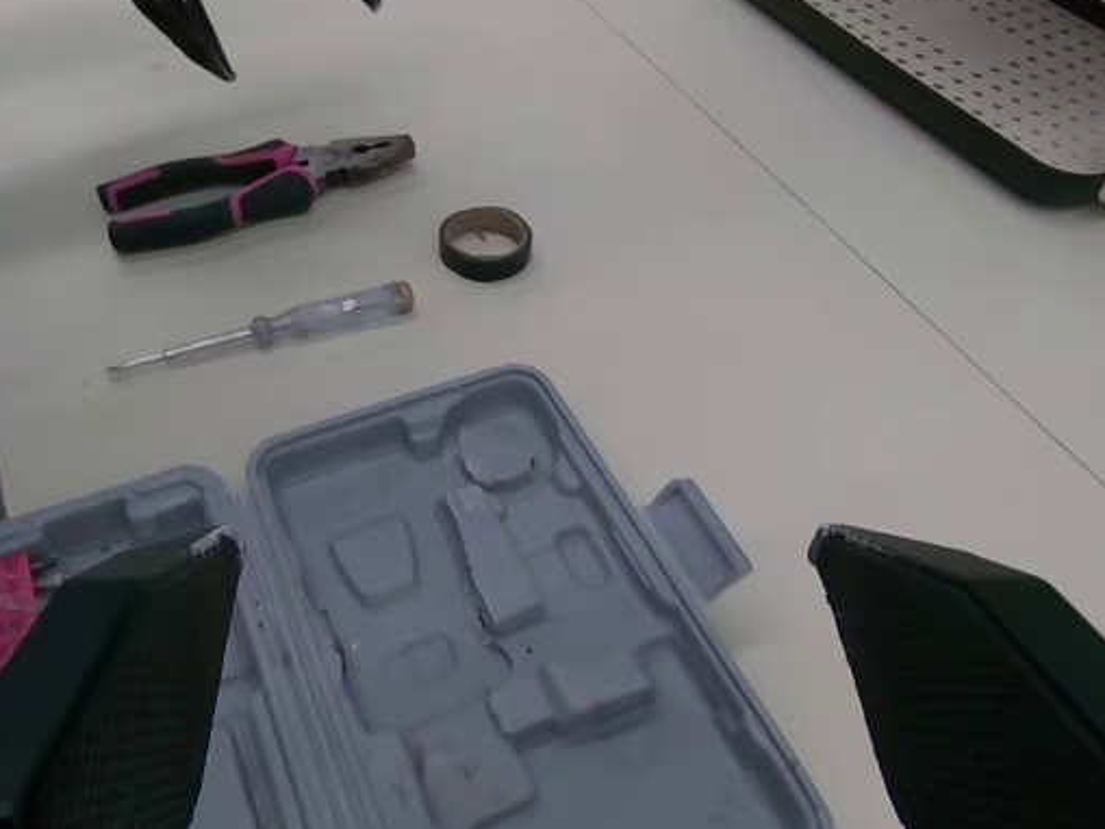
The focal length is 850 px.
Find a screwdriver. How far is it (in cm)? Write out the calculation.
Pixel: (385, 302)
Endpoints: (109, 372), (412, 295)
Size in the image = √((412 - 109)² + (372 - 295)²) = 313 px
True size ≈ 13.3 cm
Distance from the camera = focal length × true size / size in the image = 850 × 13.3 / 313 = 36.1 cm
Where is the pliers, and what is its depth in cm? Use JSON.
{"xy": [283, 176], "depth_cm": 40.2}
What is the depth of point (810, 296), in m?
0.389
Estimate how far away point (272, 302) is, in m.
0.380
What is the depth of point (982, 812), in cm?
7.1
